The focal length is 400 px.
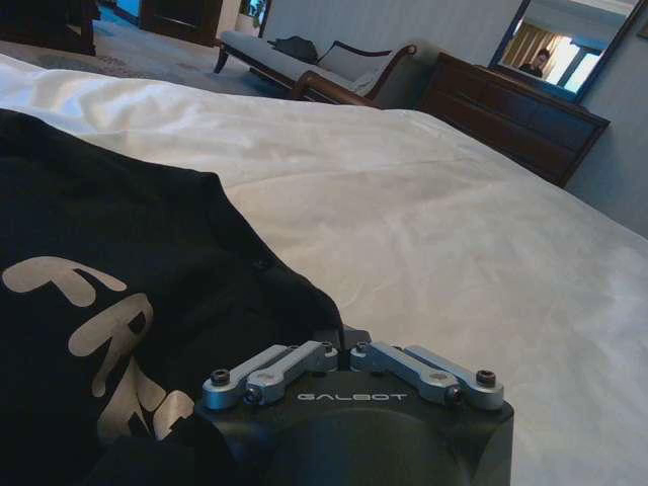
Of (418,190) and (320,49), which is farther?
(320,49)

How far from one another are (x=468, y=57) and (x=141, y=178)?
10.705ft

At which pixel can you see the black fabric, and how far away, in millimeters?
[111, 233], 289 millimeters

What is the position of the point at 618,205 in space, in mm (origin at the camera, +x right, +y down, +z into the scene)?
(2041, -274, 2686)

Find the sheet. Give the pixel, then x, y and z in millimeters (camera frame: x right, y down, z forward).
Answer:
(425, 213), at (158, -48, 590)

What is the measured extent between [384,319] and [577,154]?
102.41 inches

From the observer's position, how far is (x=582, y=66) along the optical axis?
261.6 cm

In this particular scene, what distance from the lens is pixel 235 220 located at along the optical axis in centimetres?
34.6

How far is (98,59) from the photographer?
2.715m

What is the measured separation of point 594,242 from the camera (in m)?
0.794

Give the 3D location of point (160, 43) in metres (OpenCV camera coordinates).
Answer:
(-1.529, -1.943, 3.778)

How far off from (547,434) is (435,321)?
0.119m

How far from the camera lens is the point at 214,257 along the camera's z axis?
0.293 meters

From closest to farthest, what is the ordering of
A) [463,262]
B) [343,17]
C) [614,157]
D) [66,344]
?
[66,344]
[463,262]
[614,157]
[343,17]

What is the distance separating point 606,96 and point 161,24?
4035 mm

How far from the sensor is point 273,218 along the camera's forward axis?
1.349ft

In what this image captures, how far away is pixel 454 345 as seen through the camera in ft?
1.134

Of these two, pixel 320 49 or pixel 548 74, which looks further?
pixel 320 49

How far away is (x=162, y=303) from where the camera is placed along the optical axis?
231 millimetres
